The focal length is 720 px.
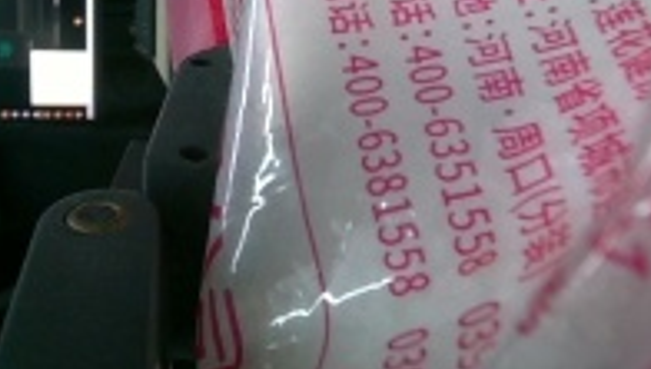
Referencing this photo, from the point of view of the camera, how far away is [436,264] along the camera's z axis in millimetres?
82

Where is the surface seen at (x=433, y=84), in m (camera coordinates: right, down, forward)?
(0.013, -0.012, 0.088)

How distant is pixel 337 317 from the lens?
82 mm

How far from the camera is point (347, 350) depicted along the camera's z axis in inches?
3.17

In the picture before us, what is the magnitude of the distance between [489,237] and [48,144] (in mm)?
1905

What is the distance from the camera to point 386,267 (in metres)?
0.083

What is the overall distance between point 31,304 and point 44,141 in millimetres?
1904

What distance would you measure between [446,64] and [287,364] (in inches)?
1.56

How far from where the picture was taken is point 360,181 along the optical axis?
86 millimetres

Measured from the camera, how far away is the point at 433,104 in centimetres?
8.7

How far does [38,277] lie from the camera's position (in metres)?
0.070

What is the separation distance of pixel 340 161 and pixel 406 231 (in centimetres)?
1.1

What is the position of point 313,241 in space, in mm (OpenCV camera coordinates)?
(-1, 6, 84)

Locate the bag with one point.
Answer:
(526, 124)

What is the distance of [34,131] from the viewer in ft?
5.904
